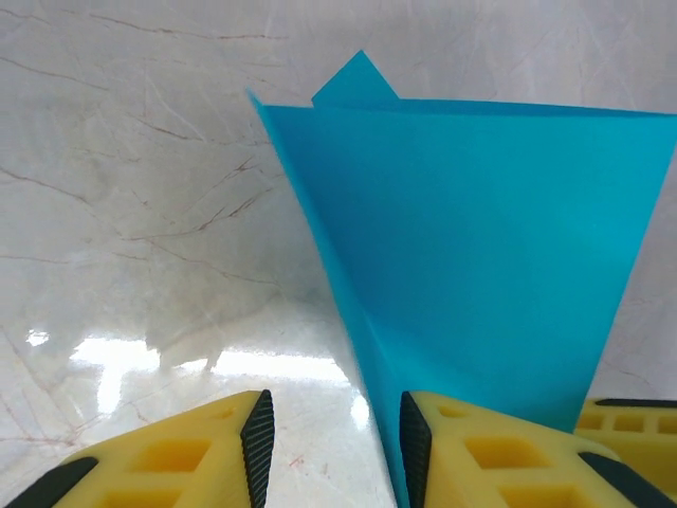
Relative to the camera, the spot at column 434, row 360 sits at a depth of 13 centimetres.
Relative to the camera, the spot at column 240, row 221 sits at a depth of 11 centimetres.
Relative to the camera, the spot at column 402, row 30 sits at a depth of 11 centimetres.
